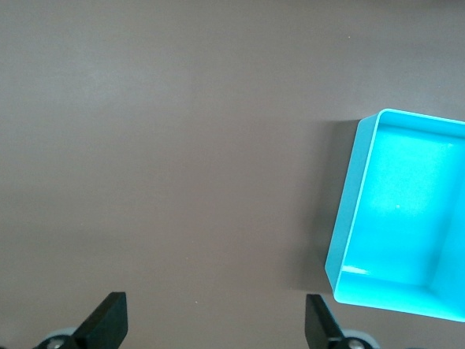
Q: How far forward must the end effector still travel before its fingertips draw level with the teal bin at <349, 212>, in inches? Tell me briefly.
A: 13.1 inches from the fingertips.
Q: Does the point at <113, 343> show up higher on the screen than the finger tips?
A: No.
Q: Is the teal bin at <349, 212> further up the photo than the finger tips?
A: Yes.
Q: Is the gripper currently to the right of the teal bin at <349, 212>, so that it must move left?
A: no
